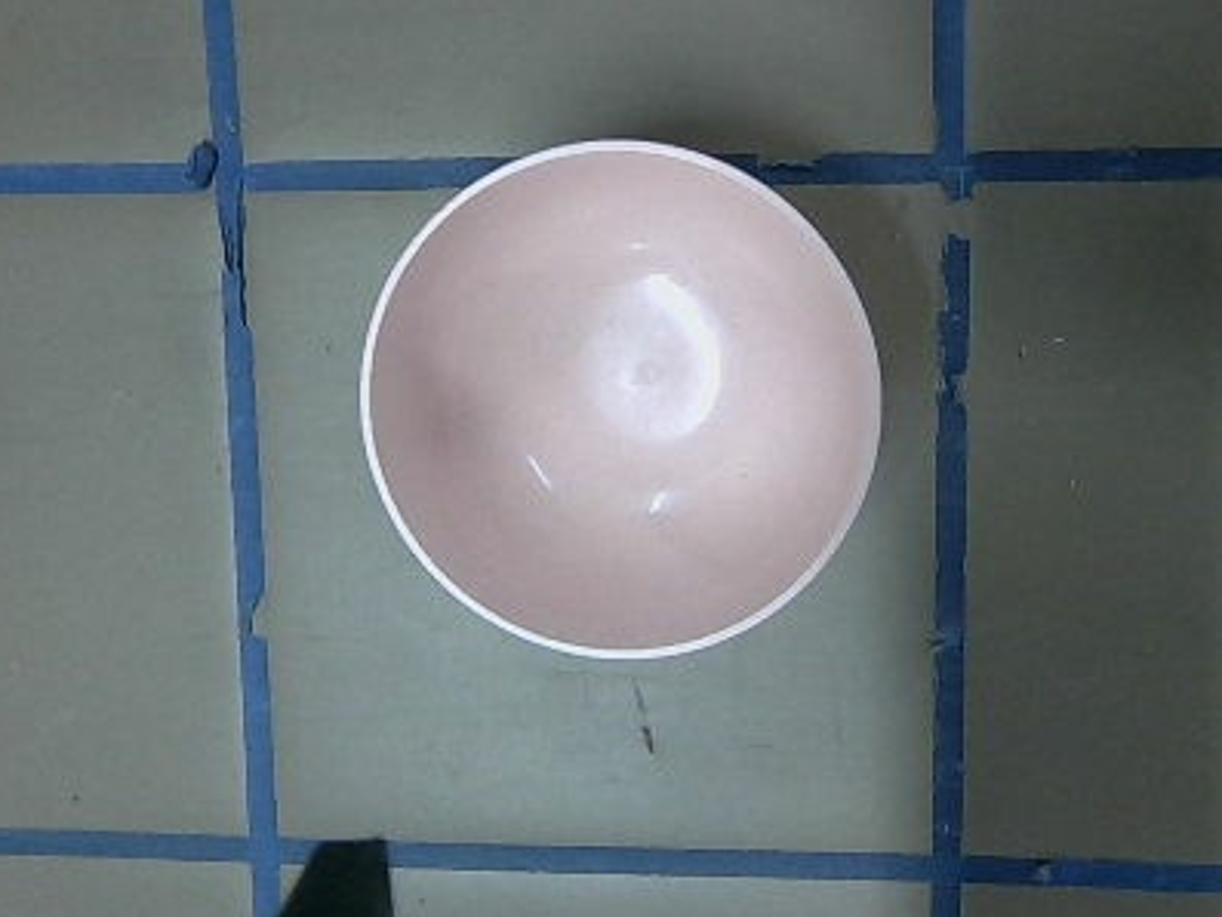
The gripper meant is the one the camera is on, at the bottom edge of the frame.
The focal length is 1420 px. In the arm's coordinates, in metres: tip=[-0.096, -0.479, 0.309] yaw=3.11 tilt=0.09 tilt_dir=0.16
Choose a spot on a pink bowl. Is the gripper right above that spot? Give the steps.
Pink bowl: at (620, 355)
Where the gripper would land: (826, 444)
Error right in the image ≈ -0.068 m
Error up in the image ≈ 0.022 m
Image right, in the arm's axes = (cos(yaw), sin(yaw)) = (cos(3.11), sin(3.11)) = (-1.000, 0.032)
Image up, in the arm's axes = (-sin(yaw), cos(yaw)) = (-0.032, -1.000)
Move = error right × image right + error up × image up = -0.068 × (-1.000, 0.032) + 0.022 × (-0.032, -1.000) = (0.067, -0.024) m
Target = tip + move = (-0.096, -0.479) + (0.067, -0.024) = (-0.029, -0.503) m
Length of the move = √(0.067² + (-0.024)²) = 0.071 m
Lined up (within 0.02 m)? 0.071 ≥ 0.02, so no
